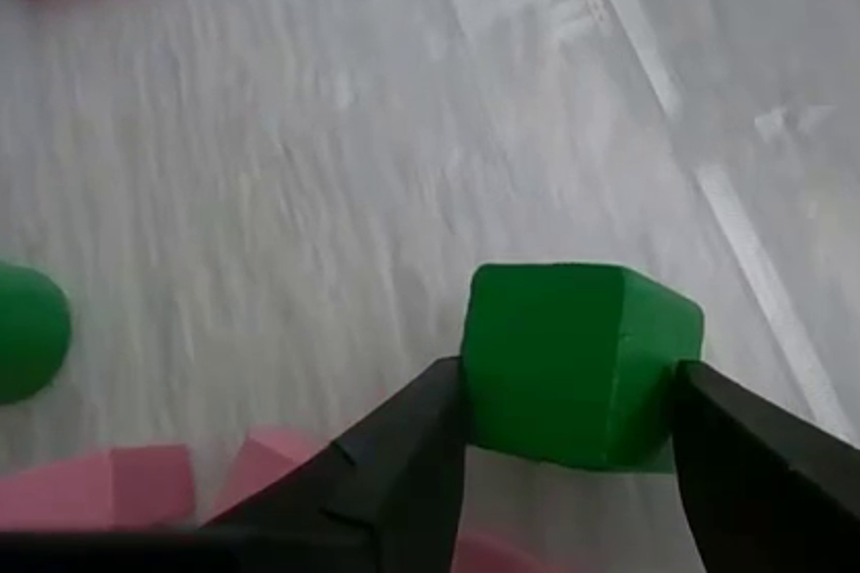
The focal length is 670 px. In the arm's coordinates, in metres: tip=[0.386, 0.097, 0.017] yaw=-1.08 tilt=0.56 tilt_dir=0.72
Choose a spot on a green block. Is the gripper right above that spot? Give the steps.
Green block: pixel (580, 359)
Going straight down, the gripper lands at: (571, 391)
Offset right in the image: about 0.002 m
Offset up in the image: about 0.004 m
Image right, in the arm's axes = (cos(yaw), sin(yaw)) = (cos(-1.08), sin(-1.08)) = (0.471, -0.882)
Image up, in the arm's axes = (-sin(yaw), cos(yaw)) = (0.882, 0.471)
Move = offset right * image right + offset up * image up = 0.002 * (0.471, -0.882) + 0.004 * (0.882, 0.471) = (0.004, 0.000) m
New position = tip + move = (0.386, 0.097) + (0.004, 0.000) = (0.390, 0.097) m
Length of the move = sqrt(0.004^2 + 0.000^2) = 0.004 m
Lined up (within 0.02 m)? 0.004 < 0.02, so yes
